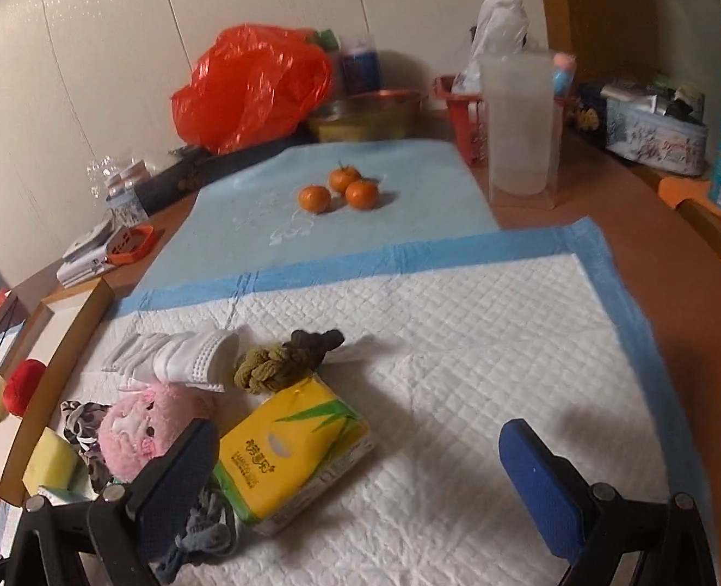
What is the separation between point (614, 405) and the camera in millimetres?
138

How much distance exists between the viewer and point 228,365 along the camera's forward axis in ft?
0.569

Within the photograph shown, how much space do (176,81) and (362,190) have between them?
0.634 meters

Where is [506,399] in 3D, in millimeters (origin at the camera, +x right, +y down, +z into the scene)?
(78, 55, 161)

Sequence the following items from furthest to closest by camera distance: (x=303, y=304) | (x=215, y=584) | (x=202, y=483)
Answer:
(x=303, y=304) → (x=215, y=584) → (x=202, y=483)

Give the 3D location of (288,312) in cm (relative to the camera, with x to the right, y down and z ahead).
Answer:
(-5.3, 1.4, 24.7)

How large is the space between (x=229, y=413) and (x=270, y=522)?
8.4 centimetres

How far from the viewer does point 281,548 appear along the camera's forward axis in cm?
12.3

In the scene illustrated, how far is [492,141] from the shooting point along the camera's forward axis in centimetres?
28.6

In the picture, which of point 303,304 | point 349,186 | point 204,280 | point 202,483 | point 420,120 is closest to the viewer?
point 202,483

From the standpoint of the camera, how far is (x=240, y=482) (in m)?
0.126

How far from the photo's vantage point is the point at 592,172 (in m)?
0.334

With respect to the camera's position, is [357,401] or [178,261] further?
[178,261]

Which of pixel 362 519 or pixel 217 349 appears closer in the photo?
pixel 362 519

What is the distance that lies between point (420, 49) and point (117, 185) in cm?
66.3

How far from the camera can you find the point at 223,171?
476mm

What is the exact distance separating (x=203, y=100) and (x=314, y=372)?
479 millimetres

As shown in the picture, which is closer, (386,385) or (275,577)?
(275,577)

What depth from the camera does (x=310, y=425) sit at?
0.142m

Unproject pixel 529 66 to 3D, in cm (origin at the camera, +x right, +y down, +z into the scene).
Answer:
(14.4, -20.1, 21.5)

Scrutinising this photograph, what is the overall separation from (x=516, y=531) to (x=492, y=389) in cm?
7.8

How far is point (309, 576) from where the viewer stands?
4.36 inches

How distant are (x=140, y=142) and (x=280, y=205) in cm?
61.8
